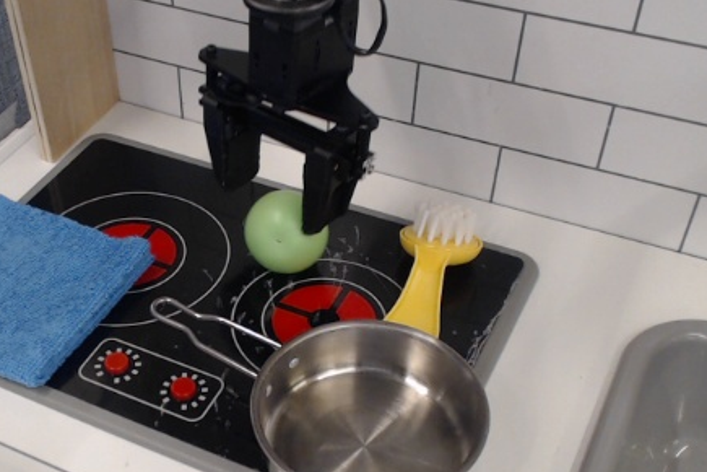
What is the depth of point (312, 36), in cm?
43.2
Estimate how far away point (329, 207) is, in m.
0.46
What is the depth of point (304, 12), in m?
0.41
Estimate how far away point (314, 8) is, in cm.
41.5
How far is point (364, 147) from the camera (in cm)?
44.2
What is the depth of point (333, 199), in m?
0.48
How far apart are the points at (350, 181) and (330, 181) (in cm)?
2.6
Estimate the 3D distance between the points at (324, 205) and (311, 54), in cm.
6.8
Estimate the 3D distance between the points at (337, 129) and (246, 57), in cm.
6.4
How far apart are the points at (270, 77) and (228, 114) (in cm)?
4.0
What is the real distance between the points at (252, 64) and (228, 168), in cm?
6.5
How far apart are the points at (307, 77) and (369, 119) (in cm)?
3.6
